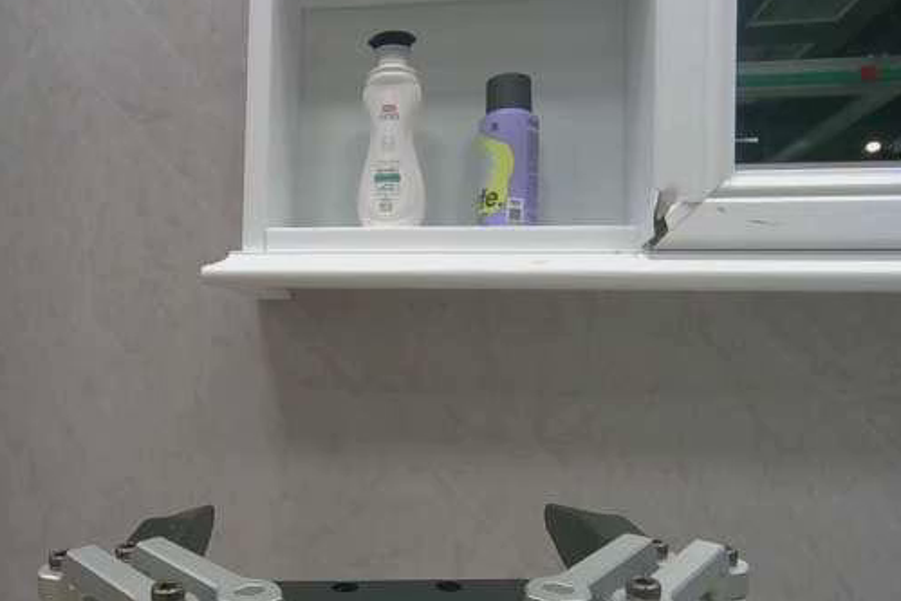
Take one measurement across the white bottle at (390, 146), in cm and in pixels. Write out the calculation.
True span ≈ 14.3 cm
Edges: (390, 31), (390, 226)
Span in the image = 226 - 31 = 195 px
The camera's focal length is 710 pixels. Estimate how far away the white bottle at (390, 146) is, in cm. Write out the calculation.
Distance from the camera = focal length × true span / span in the image = 710 × 14.3 / 195 = 52.1 cm
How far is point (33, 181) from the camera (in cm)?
64.1
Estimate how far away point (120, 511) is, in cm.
61.9
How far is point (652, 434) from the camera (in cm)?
54.1
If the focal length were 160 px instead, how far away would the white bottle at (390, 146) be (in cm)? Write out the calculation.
Distance from the camera = focal length × true span / span in the image = 160 × 14.3 / 195 = 11.7 cm
